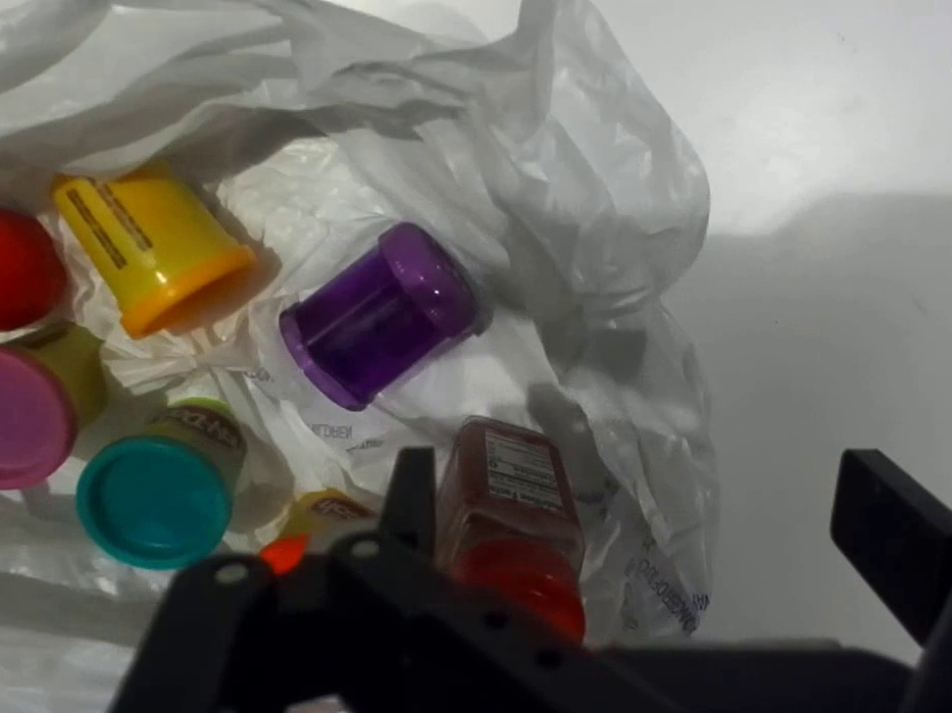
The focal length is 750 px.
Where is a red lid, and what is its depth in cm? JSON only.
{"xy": [518, 567], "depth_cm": 21.5}
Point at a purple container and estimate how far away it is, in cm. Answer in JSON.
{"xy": [396, 309], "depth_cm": 25.3}
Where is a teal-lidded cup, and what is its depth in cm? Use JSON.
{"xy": [155, 486], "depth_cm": 25.8}
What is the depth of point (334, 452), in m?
0.306
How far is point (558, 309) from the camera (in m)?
0.221
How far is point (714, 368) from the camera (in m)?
0.308
